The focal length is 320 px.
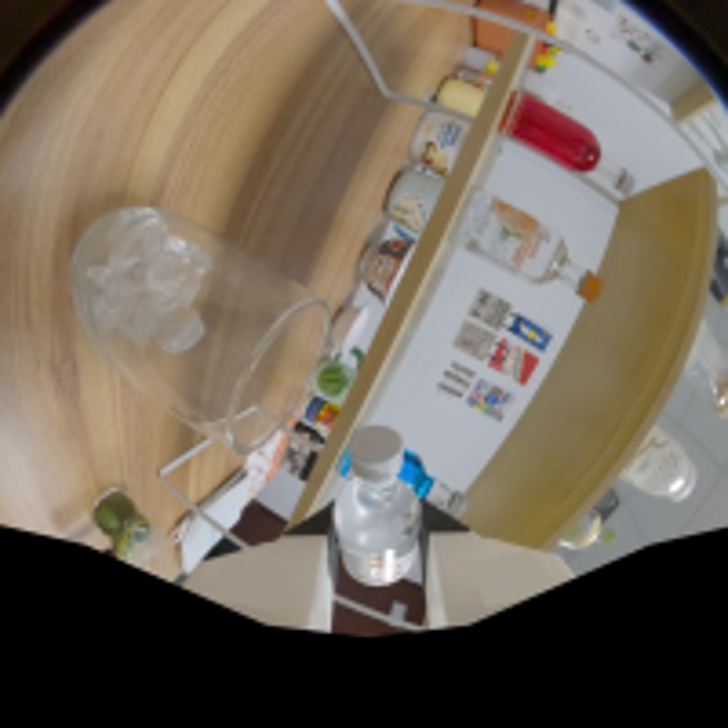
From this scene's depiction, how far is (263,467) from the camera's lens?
0.651m

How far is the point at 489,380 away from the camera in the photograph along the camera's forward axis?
77.31 inches

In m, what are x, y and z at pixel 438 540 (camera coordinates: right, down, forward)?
(0.025, 0.059, 0.093)

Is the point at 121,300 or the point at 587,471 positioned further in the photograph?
the point at 587,471

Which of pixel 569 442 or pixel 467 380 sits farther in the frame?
pixel 467 380

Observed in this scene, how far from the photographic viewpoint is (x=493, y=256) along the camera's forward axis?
0.159m

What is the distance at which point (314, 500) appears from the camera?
209mm

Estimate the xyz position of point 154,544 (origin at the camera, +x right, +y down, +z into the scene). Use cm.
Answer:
(-19.3, 16.9, 20.7)

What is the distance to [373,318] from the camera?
2.082m

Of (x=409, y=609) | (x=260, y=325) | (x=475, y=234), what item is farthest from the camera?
(x=409, y=609)

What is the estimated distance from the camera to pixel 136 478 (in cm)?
23.5

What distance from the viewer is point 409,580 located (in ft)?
8.900

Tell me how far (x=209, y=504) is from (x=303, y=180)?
44.9cm

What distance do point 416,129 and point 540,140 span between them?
407 mm

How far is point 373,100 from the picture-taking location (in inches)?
10.90

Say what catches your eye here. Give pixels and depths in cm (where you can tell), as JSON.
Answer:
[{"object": "wooden shelf", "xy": [442, 252]}, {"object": "clear glass", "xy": [187, 325]}, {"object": "wooden table", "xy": [125, 107]}, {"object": "label", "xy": [525, 245], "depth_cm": 14.5}, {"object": "red bottle", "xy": [555, 132], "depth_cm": 12.3}, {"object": "small clear bottle", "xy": [376, 522]}]

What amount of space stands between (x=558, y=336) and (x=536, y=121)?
1.998 m

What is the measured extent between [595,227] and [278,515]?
3.575 metres
